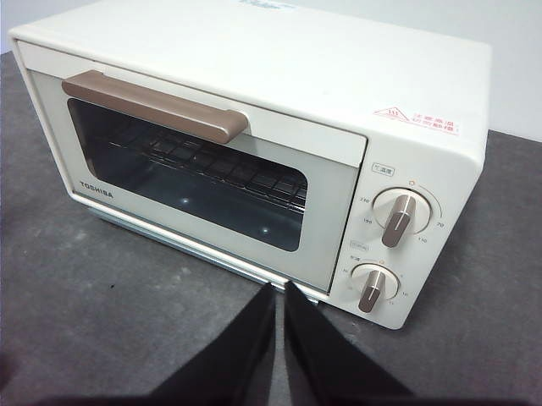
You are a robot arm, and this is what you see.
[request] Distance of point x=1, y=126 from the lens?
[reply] 555 millimeters
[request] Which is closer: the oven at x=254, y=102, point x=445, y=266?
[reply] the oven at x=254, y=102
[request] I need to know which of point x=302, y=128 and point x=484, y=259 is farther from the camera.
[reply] point x=484, y=259
